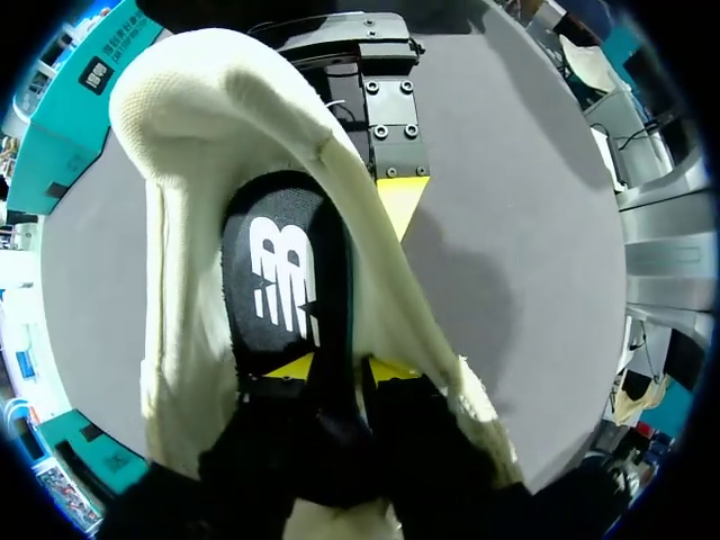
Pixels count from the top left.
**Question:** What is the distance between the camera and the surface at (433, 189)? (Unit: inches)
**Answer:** 5.4 inches

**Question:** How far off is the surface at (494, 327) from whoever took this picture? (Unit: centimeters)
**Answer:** 13.4 centimeters

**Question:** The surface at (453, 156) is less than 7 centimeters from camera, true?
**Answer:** nope

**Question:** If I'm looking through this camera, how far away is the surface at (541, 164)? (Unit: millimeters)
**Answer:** 135 millimeters

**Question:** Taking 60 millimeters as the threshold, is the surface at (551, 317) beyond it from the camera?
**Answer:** yep

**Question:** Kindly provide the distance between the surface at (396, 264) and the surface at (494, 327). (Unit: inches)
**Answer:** 4.1 inches

